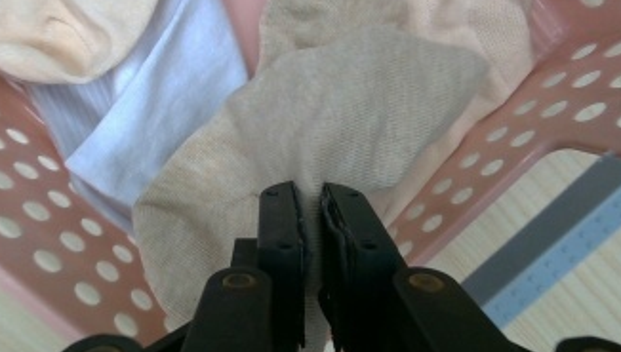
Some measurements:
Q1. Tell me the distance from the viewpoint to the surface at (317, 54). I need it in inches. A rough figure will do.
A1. 6 inches

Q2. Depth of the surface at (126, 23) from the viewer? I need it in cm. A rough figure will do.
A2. 14 centimeters

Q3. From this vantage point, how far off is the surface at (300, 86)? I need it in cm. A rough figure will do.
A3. 14 centimeters

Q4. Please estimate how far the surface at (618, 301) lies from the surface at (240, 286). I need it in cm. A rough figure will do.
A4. 23 centimeters

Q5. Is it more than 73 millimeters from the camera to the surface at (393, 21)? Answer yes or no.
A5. Yes

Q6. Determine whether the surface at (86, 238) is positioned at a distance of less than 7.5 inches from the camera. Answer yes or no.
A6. Yes

